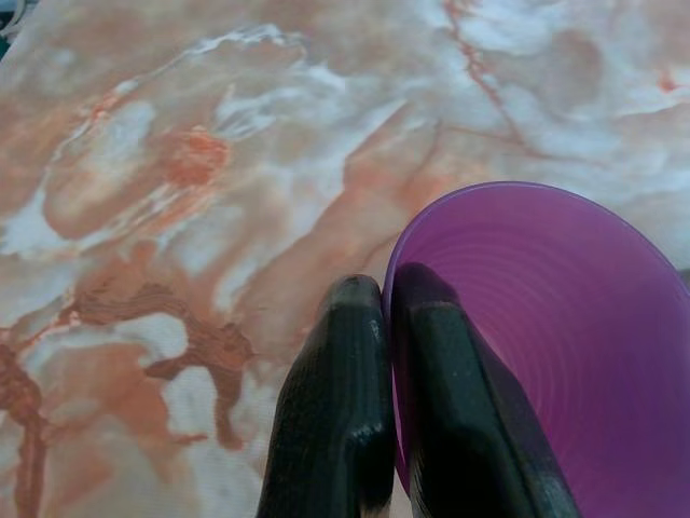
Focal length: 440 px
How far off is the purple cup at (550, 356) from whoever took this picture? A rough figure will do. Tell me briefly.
The depth is 0.13 m.
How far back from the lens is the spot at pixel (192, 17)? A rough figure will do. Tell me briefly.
I'd estimate 0.32 m.
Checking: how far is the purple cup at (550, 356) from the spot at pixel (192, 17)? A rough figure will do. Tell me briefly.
Estimated: 0.33 m.
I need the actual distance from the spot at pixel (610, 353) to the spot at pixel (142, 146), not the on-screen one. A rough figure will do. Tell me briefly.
It comes to 0.26 m.
